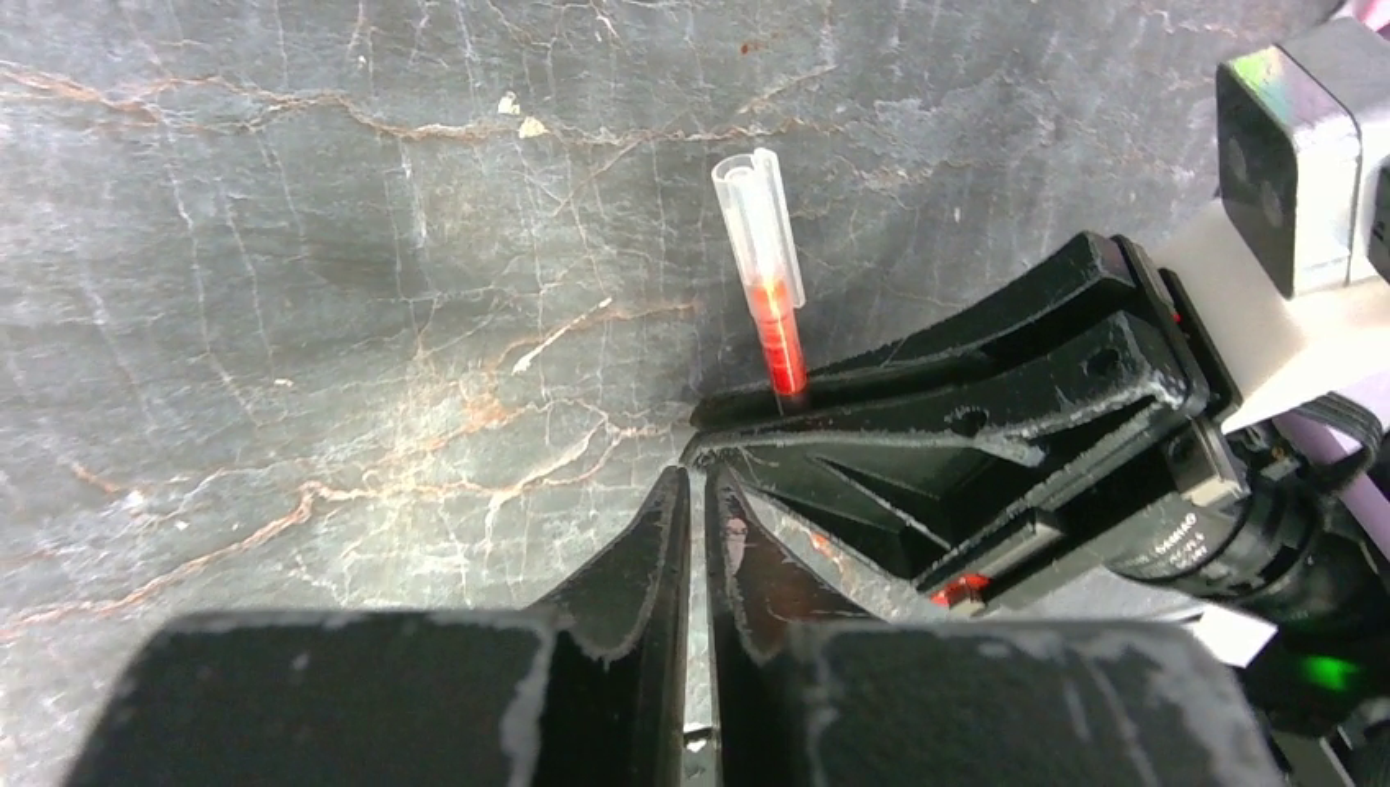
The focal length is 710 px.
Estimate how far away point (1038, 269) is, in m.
0.185
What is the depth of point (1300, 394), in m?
0.148
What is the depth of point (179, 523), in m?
0.160
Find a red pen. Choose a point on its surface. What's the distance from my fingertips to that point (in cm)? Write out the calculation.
Where the fingertips would meet: at (696, 484), depth ~ 14.9 cm
Red pen: at (744, 172), depth ~ 15.3 cm
Ahead = object depth - fingertip depth = 15.3 - 14.9 = 0.4 cm
Right of the fingertips ~ 1.0 cm
Down from the fingertips ~ -6.7 cm
Total distance = sqrt(ahead**2 + right**2 + down**2) = sqrt(0.4**2 + 1.0**2 + (-6.7)**2) = 6.8 cm
